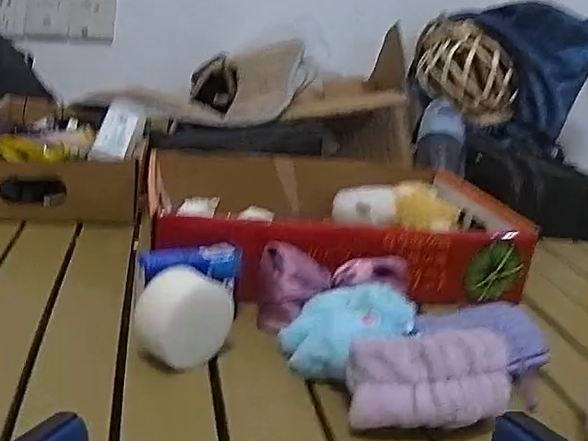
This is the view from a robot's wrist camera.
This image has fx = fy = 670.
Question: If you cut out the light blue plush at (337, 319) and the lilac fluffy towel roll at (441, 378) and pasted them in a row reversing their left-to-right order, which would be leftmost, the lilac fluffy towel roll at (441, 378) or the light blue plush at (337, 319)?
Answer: The lilac fluffy towel roll

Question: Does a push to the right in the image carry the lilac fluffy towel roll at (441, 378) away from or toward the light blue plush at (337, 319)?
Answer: Away from

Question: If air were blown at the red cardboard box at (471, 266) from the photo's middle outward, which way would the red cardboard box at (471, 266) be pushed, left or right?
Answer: Right

